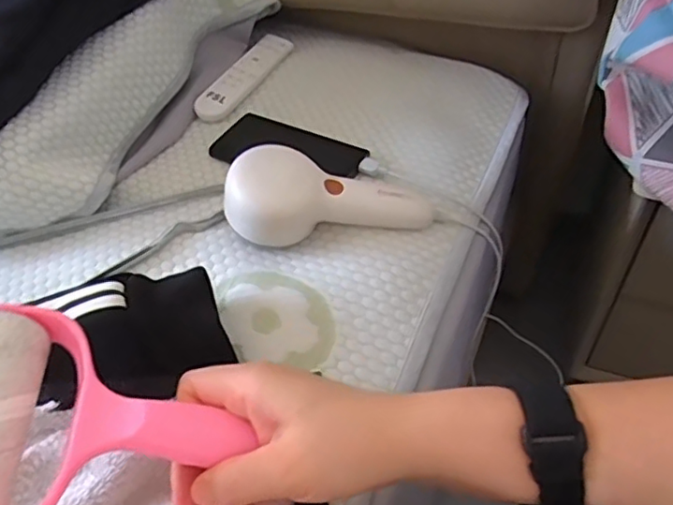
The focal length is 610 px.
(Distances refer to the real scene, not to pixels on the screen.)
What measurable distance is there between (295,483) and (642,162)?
1.453 ft

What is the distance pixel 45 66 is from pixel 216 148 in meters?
0.166

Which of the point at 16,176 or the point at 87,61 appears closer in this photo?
the point at 16,176

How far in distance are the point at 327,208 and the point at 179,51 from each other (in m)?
0.265

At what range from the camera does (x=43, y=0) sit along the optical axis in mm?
485

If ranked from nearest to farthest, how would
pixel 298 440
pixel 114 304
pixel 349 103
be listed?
1. pixel 298 440
2. pixel 114 304
3. pixel 349 103

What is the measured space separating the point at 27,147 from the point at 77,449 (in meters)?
0.324

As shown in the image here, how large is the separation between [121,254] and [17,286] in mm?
88

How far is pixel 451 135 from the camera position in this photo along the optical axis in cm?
59.8

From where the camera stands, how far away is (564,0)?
1.987ft

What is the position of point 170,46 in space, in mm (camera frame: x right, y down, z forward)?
(-167, -208, 604)

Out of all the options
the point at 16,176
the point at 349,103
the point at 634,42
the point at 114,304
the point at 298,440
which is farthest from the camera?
the point at 349,103

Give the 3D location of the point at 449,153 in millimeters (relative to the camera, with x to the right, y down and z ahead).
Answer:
(106, -93, 576)

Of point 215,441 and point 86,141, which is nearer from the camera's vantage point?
point 215,441

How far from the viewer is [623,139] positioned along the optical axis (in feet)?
1.862

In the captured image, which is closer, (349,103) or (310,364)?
(310,364)

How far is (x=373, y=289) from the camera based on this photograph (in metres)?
0.465

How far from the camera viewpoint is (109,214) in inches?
21.44

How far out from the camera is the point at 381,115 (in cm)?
60.8

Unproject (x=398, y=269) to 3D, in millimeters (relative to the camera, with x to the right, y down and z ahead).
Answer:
(48, 13, 480)

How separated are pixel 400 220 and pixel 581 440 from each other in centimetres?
25.9

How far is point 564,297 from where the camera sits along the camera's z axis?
1.005 metres

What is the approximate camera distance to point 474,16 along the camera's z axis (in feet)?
2.118
